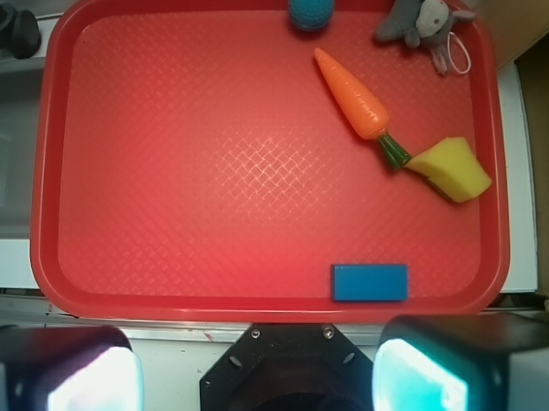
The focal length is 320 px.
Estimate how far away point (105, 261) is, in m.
0.285
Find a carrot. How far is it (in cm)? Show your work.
Pixel: (367, 114)
Edges: (317, 49), (403, 164)
Apparent span = √((403 - 317)² + (164 - 49)²) = 144 px
Actual span ≈ 12.8 cm
Depth = focal length × actual span / apparent span = 320 × 12.8 / 144 = 28.4 cm
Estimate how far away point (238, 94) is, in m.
0.292
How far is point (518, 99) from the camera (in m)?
0.292
